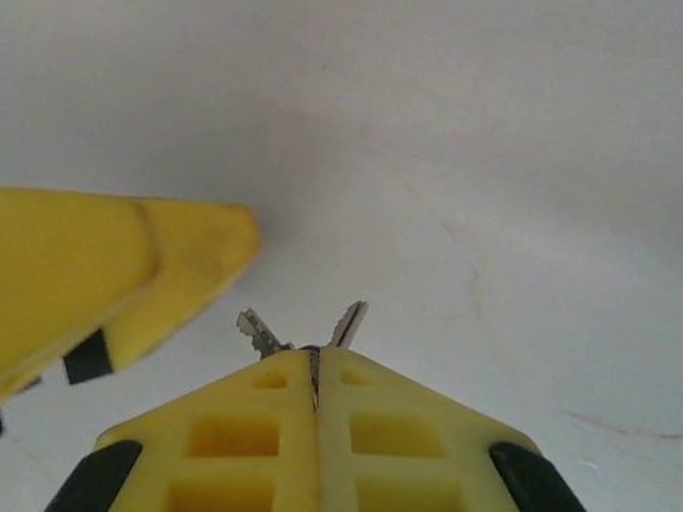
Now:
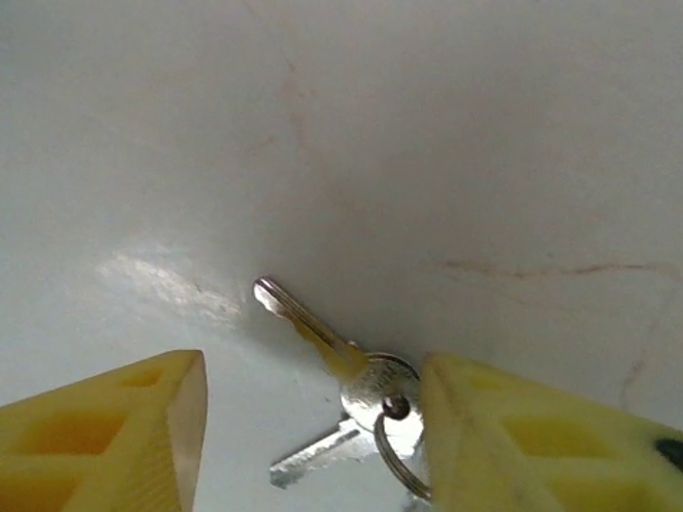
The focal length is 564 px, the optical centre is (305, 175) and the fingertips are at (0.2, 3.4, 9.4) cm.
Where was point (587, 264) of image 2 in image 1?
[670, 432]
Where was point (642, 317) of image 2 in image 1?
out of view
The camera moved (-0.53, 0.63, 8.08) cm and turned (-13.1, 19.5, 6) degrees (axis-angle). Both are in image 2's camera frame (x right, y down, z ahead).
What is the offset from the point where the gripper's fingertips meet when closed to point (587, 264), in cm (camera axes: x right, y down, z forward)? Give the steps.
In image 1: (670, 432)
Lens distortion: small
Corrected for the turn = (670, 432) rotated by (13.1, -19.5, -6) degrees = (439, 242)
Parallax in x = 439 - 587 = -148 px
Pixels from centre = 439 - 305 = 134 px
Depth = (focal length * move right - pixels from centre * move ahead) / parallax = (564 * (-0.53) - 134 * 8.08) / (-148) = (-298.92 - 1082.72) / (-148) = -1381.64 / (-148) = 9.3 cm
Right of the camera = (x - centre x) * depth / focal length = (587 - 305) * 9.3 / 564 = 4.7 cm
Down from the camera = (y - centre y) * depth / focal length = (264 - 175) * 9.3 / 564 = 1.5 cm
Offset = (right, down, depth) - fingertips = (4.7, 1.5, 9.3) - (0.2, 3.4, 9.4) = (4.5, -1.9, -0.1) cm
Between the fingers? maybe
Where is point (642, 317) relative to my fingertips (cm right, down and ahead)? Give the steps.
In image 1: out of view, so can't triangulate
Estimated depth ~ 9.4 cm
Right of the camera = (x - centre x) * depth / focal length = (642 - 305) * 9.4 / 564 = 5.6 cm
Down from the camera = (y - centre y) * depth / focal length = (317 - 175) * 9.4 / 564 = 2.4 cm
Offset = (right, down, depth) - fingertips = (5.6, 2.4, 9.4) - (0.2, 3.4, 9.4) = (5.4, -1.0, 0.0) cm
Between the fingers? no
